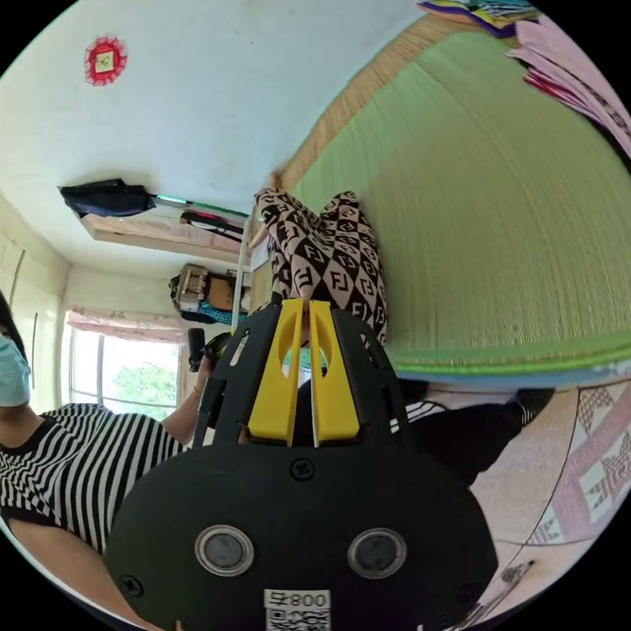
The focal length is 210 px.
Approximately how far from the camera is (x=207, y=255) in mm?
1882

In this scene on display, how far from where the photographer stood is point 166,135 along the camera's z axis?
0.55 metres

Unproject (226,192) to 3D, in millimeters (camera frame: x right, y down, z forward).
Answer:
(-486, -675, 978)

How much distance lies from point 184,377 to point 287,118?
3.00 metres

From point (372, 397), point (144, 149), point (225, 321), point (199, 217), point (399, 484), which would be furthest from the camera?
point (225, 321)

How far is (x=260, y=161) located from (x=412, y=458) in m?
1.08

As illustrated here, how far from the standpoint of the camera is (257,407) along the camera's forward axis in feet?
0.21

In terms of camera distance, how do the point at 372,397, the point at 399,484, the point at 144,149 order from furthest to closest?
the point at 144,149 → the point at 372,397 → the point at 399,484

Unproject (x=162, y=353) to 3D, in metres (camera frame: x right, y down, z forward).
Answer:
(-2.077, 0.542, 2.416)

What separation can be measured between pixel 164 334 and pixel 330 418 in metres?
3.04

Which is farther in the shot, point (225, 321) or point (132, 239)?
point (225, 321)

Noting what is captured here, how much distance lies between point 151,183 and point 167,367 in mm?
2467

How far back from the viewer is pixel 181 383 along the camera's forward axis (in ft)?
8.06

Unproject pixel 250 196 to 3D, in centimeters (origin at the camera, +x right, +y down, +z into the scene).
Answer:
(-36.0, -66.2, 103.5)

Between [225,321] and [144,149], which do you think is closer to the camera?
[144,149]

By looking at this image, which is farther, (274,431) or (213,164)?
(213,164)

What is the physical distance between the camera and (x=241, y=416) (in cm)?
6.2

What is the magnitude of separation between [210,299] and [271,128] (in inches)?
74.82

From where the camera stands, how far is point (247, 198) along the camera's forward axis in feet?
3.42

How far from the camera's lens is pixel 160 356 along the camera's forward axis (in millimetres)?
2397

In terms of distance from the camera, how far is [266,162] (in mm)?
796

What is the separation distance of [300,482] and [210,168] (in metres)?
1.17

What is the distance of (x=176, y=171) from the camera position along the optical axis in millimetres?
770
